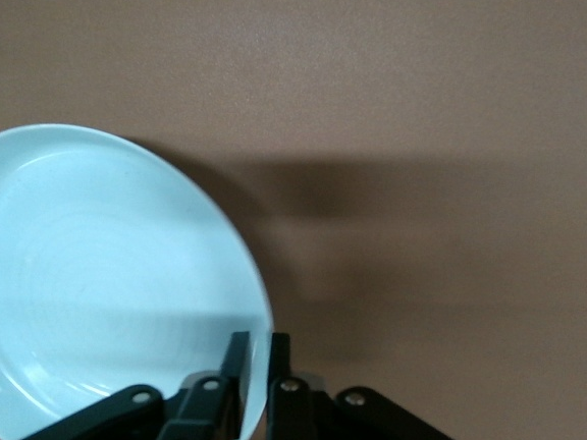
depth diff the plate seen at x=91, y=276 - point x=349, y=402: 8.8 centimetres
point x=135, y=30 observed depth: 17.8 centimetres
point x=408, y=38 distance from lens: 17.4 centimetres
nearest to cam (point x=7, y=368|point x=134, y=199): point x=134, y=199
